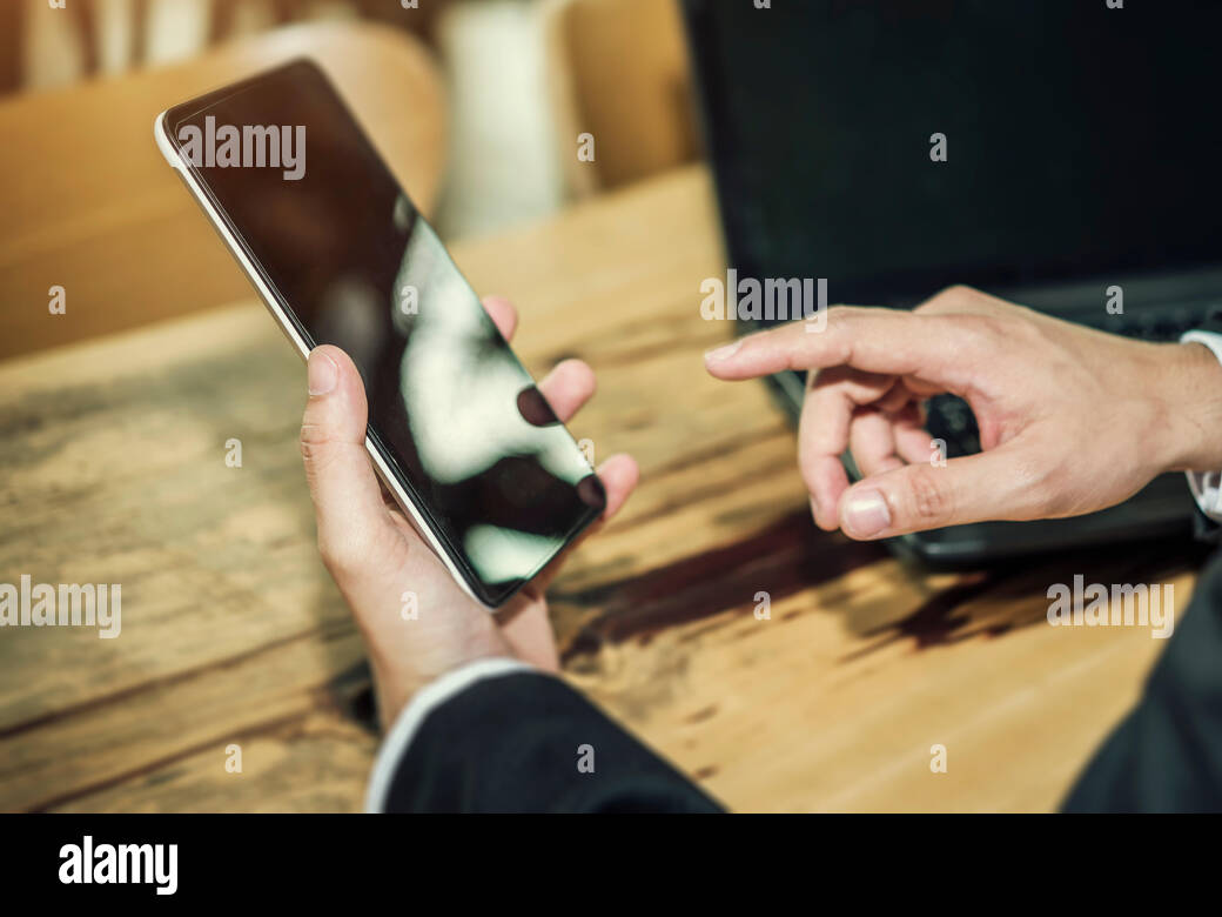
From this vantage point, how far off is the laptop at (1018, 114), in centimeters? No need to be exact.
62 centimeters
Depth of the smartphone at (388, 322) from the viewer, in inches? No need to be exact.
18 inches
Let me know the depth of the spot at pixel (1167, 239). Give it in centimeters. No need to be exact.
63 centimeters
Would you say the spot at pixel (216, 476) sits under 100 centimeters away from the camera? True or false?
true
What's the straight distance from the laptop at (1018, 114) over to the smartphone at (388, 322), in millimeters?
284 millimeters
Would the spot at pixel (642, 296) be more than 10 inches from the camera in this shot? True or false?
true
